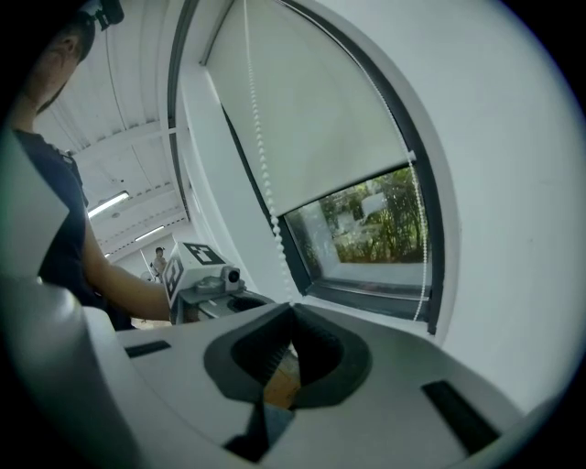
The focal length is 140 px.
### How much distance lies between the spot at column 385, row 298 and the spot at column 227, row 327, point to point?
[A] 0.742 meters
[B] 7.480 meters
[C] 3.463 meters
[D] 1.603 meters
[A]

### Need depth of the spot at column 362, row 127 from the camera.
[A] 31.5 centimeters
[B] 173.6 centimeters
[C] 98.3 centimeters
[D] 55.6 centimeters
[A]

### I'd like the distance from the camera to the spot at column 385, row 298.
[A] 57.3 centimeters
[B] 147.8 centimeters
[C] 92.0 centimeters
[A]

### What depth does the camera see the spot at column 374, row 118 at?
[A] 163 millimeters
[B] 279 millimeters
[B]

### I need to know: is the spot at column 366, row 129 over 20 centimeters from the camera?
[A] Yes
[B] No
[A]

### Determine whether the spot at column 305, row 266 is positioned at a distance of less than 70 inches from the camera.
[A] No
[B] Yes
[B]

